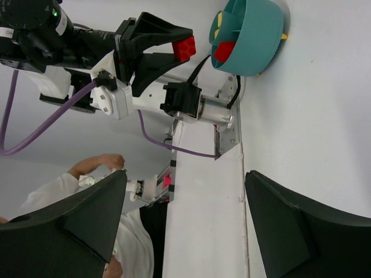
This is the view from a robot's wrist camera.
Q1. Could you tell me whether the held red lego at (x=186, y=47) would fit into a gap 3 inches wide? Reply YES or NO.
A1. YES

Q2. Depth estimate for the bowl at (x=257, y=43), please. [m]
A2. Seen from the camera, the bowl at (x=257, y=43) lies at a depth of 0.398 metres.

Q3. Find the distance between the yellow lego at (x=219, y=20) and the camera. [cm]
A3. Seen from the camera, the yellow lego at (x=219, y=20) lies at a depth of 41.8 centimetres.

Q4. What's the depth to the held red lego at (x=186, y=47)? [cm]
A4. The camera sees the held red lego at (x=186, y=47) at a depth of 35.3 centimetres.

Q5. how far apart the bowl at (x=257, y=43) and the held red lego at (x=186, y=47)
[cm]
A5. The bowl at (x=257, y=43) and the held red lego at (x=186, y=47) are 13.5 centimetres apart.

